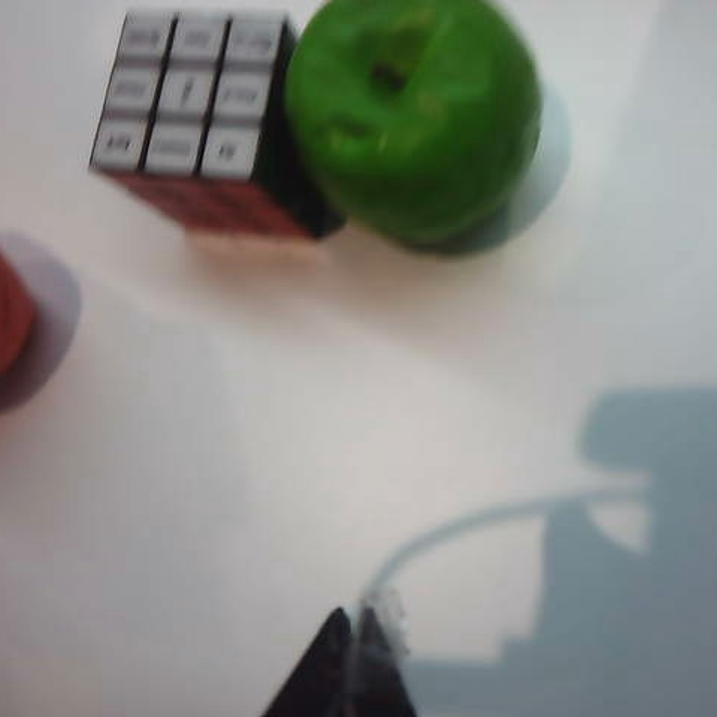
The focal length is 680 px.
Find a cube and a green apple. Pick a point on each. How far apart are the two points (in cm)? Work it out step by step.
Cube: pixel (194, 138), depth: about 21.0 cm
Green apple: pixel (414, 96), depth: about 18.6 cm
Gap across the image: about 6.8 cm
Depth gap = 21.0 - 18.6 = 2.4 cm
Total distance = sqrt(gap across the image^2 + depth gap^2) = sqrt(6.8^2 + 2.4^2) = 7.2 cm
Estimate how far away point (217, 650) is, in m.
0.24
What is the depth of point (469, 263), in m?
0.25
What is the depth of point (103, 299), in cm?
27.3
